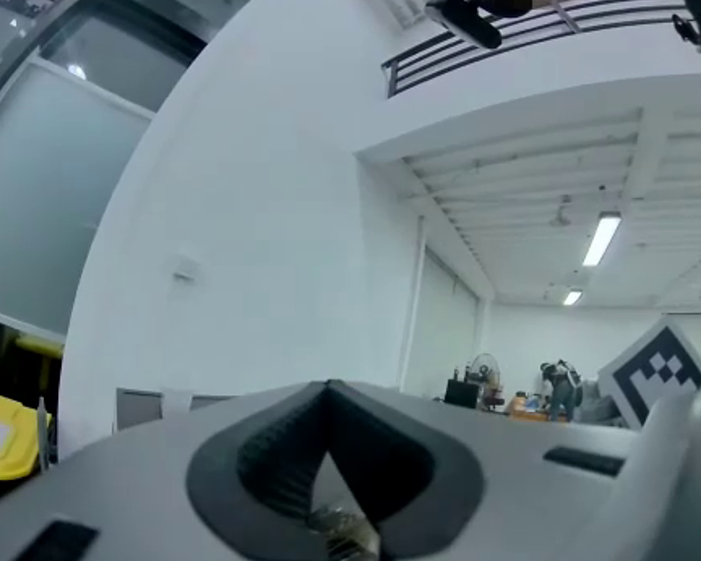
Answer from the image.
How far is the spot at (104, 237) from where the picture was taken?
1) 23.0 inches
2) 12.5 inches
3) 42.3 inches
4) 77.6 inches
1) 23.0 inches
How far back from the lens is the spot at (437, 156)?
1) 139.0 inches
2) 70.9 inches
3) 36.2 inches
2) 70.9 inches
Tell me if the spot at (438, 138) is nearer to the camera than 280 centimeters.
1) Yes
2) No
1) Yes
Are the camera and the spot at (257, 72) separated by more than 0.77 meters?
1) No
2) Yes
2) Yes
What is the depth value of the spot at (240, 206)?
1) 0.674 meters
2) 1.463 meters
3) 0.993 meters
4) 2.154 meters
3) 0.993 meters
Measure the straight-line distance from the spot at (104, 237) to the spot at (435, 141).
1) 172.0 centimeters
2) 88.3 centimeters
1) 172.0 centimeters
